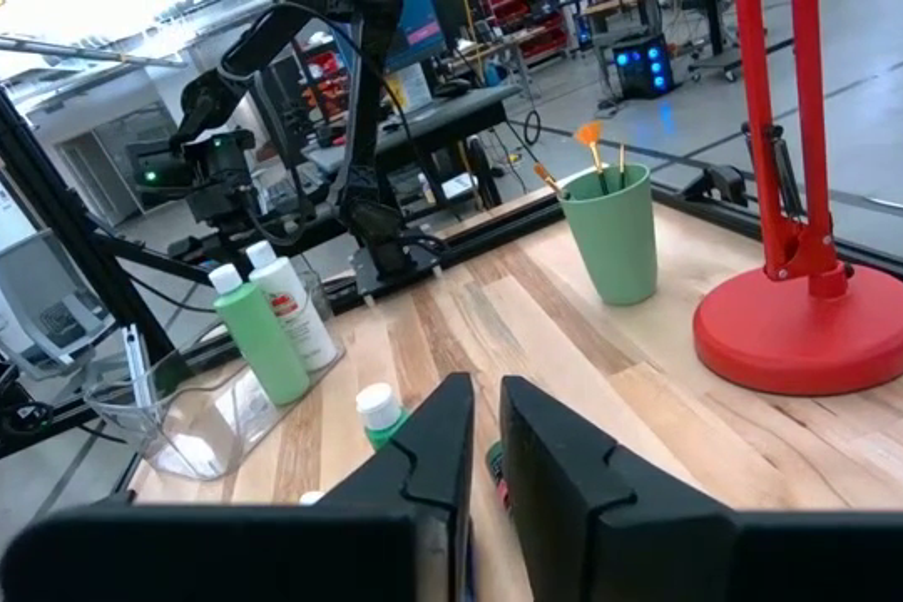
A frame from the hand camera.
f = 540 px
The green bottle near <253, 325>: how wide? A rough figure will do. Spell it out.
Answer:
five centimetres
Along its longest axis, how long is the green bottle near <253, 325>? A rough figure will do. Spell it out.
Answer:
seventeen centimetres
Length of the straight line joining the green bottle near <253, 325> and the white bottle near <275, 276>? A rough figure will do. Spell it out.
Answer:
six centimetres
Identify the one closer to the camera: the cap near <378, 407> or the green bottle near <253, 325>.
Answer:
the cap
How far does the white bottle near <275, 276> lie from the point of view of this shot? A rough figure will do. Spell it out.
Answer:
sixty centimetres
